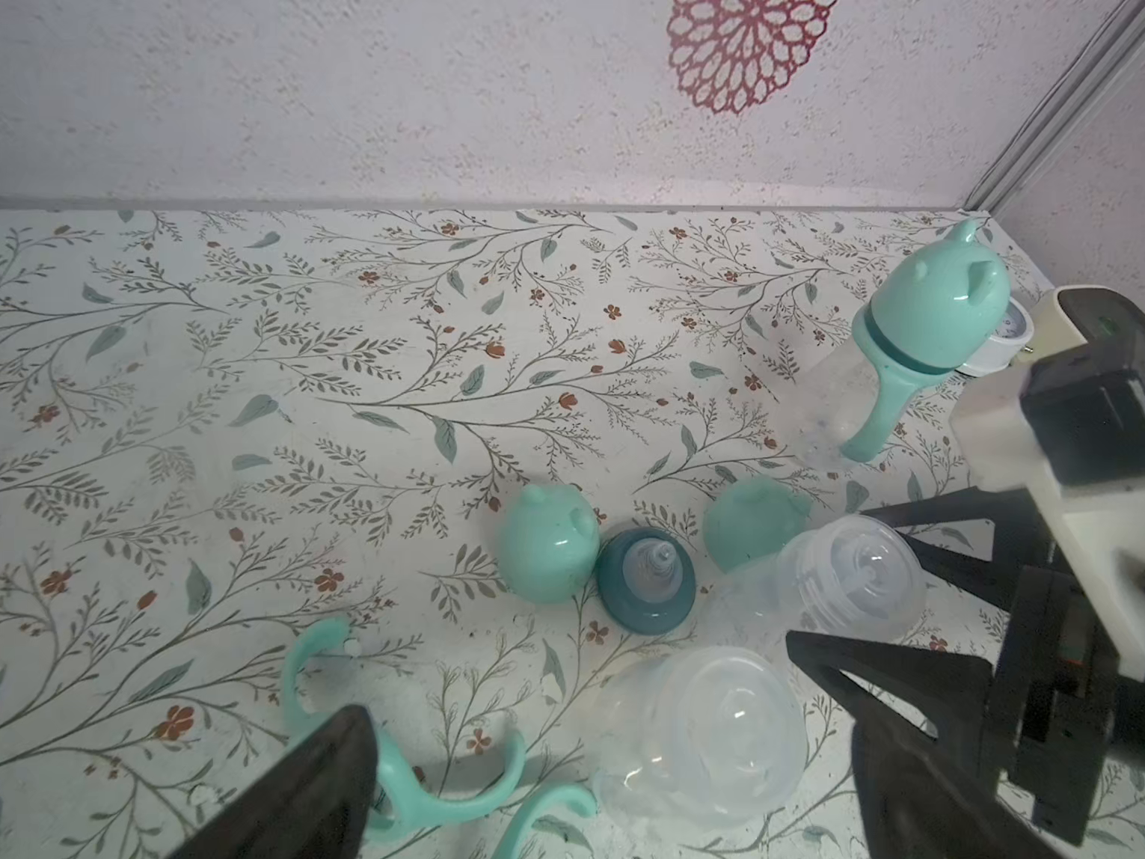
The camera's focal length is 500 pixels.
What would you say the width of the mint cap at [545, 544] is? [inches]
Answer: 2.5 inches
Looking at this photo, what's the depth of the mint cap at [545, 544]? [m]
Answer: 0.287 metres
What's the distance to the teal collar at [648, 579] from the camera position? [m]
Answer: 0.307 metres
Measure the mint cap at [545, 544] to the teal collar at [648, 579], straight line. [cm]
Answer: 6.7 centimetres
